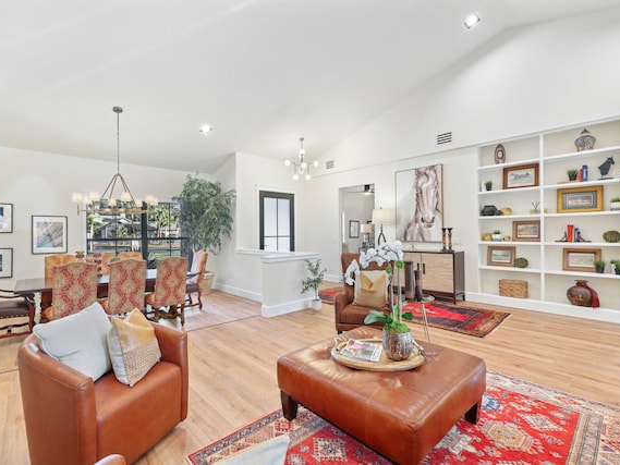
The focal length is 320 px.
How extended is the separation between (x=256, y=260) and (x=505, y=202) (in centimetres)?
444

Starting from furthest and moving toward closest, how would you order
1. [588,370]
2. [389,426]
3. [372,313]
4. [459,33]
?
[459,33], [588,370], [372,313], [389,426]

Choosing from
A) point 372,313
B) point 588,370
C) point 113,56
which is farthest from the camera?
point 113,56

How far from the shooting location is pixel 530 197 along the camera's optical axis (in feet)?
17.1

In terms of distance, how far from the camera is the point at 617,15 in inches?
168

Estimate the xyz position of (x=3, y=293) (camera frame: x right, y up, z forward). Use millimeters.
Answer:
(-4722, -938, 4805)

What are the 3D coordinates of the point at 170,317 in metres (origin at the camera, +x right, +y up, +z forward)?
(-2.00, -1.21, 4.51)

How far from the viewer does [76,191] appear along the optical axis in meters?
5.62

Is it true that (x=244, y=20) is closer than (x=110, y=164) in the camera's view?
Yes

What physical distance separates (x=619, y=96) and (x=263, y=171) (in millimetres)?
5867

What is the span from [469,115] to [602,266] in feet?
9.77

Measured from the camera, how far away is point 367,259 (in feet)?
7.53

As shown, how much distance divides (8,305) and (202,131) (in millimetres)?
3672

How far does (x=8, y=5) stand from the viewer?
282cm

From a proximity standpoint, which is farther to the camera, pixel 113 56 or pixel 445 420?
pixel 113 56

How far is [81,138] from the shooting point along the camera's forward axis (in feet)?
16.7

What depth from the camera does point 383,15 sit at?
4.03 metres

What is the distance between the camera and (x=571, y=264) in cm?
481

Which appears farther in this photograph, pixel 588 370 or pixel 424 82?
pixel 424 82

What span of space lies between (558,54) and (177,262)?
617cm

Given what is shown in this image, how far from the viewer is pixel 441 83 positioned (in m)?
5.76

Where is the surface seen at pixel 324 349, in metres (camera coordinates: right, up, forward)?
(0.10, -0.83, 2.27)

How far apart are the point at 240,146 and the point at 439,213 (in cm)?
409
